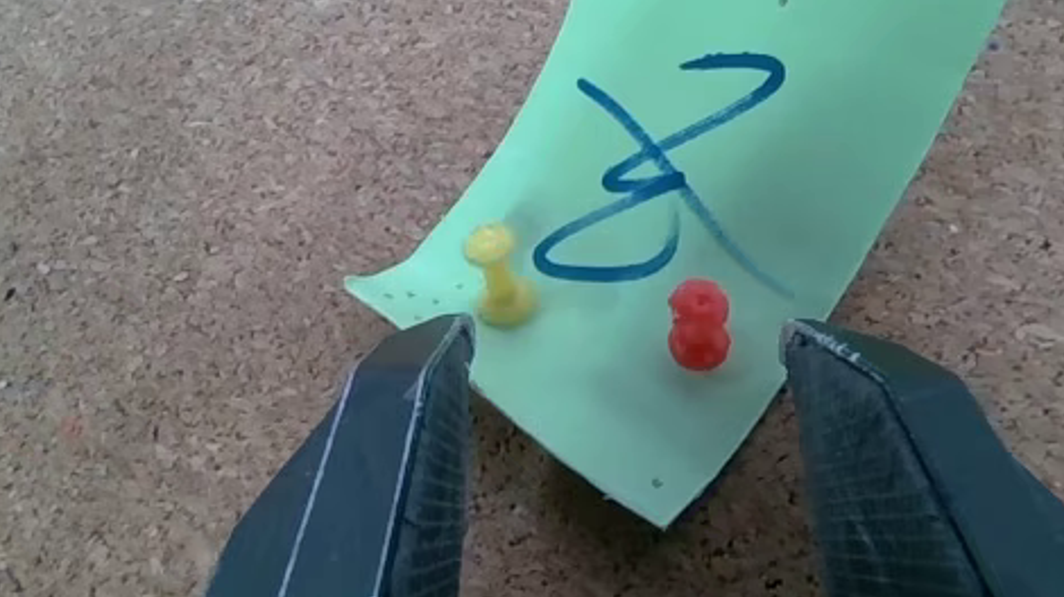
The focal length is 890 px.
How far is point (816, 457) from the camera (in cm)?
8.4
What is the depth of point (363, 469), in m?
0.07
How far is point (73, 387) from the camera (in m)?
0.13
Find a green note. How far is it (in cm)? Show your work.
Location: (725, 195)
Endpoints: (542, 74), (861, 265)
Span in pixels = sqrt((861 - 542)**2 + (265 - 74)**2) = 372 px
Physical span ~ 5.5 cm
Depth = focal length * physical span / span in pixels = 890 * 5.5 / 372 = 13.2 cm
